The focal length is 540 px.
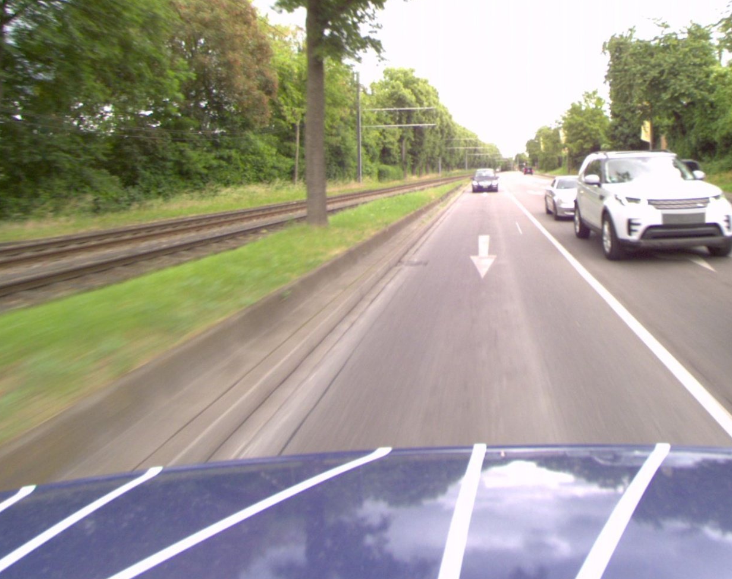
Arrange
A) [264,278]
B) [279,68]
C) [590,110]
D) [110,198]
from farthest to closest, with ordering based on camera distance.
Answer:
[590,110], [279,68], [110,198], [264,278]

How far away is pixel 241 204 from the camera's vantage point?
27540mm

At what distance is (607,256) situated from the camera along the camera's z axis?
839 centimetres

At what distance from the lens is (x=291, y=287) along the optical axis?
6.71m

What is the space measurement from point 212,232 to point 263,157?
1696 cm

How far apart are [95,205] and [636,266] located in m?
21.3

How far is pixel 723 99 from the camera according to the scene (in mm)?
30242

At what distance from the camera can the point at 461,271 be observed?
29.6 feet

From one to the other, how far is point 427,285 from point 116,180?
20995 mm

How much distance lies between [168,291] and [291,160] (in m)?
32.5

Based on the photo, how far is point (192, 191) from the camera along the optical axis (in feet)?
96.0

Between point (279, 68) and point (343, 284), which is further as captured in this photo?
point (279, 68)

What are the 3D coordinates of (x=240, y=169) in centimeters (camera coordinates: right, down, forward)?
(-688, -693, 3239)

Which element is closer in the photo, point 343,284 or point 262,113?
point 343,284

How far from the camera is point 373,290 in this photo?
7871mm

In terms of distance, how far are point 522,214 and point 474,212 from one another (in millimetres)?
2305

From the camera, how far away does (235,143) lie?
106 feet

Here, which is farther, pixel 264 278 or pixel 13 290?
pixel 13 290

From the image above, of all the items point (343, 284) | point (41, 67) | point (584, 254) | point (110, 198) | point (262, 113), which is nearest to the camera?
point (343, 284)

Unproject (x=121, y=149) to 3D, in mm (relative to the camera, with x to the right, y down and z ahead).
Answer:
(-10725, -6446, 26520)

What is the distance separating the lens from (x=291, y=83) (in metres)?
36.7

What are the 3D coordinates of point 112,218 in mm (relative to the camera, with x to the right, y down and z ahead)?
(-8513, -2635, 21035)

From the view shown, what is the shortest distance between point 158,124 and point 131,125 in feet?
12.1
